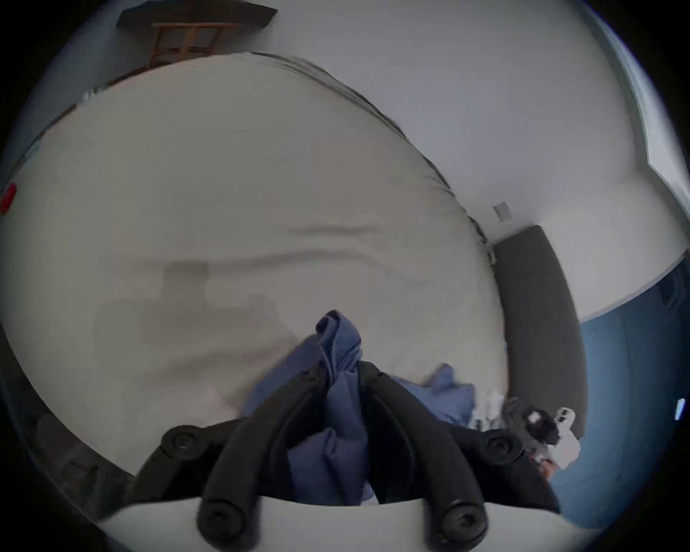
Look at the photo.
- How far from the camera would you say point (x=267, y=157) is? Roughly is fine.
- 31 centimeters
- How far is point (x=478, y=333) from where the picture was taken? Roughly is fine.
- 64 centimeters
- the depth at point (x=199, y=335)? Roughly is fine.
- 18 centimeters
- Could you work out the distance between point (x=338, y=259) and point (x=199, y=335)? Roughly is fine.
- 23 centimeters
